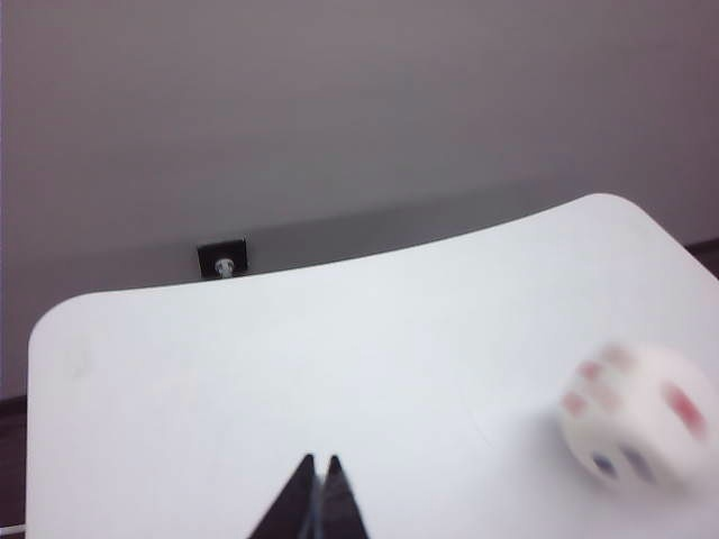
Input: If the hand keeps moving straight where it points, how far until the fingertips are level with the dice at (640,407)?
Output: 0.20 meters or so.
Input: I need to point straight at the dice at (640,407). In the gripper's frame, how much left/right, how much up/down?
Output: You'd move 0.19 meters right and 0.17 meters down.
